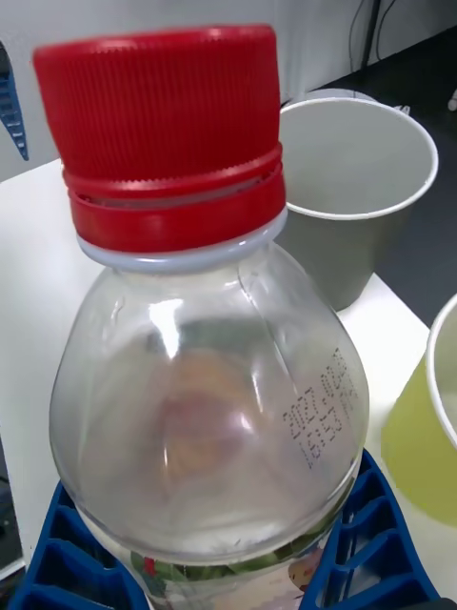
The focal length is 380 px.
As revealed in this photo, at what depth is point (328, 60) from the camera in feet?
6.547

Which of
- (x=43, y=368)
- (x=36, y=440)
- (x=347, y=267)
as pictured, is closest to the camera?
(x=347, y=267)

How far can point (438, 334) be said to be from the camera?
0.289 metres

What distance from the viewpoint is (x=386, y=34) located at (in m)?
2.084

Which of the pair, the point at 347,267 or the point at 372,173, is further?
the point at 372,173

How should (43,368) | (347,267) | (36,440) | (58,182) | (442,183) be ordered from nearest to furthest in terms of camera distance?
(347,267) < (36,440) < (43,368) < (58,182) < (442,183)

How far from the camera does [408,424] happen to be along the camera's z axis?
1.102ft

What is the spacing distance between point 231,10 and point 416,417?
188.8 cm

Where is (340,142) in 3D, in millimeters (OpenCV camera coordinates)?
(156, -224, 503)

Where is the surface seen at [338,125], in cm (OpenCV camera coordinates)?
(14.8, -23.8, 48.5)

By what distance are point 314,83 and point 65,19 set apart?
1.329 metres

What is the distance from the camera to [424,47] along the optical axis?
230.0 cm

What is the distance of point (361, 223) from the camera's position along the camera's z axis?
0.369 metres

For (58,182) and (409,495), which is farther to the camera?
(58,182)

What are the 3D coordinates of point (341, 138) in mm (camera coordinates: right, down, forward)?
(156, -227, 498)

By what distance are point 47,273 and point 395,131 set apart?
22.96 inches

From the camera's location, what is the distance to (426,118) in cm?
193.3

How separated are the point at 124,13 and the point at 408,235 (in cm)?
141.3

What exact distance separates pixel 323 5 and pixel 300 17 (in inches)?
5.21

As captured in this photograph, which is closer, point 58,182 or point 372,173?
point 372,173

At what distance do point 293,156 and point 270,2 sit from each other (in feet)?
5.364

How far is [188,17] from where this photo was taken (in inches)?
60.59

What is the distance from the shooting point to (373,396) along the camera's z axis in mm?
500
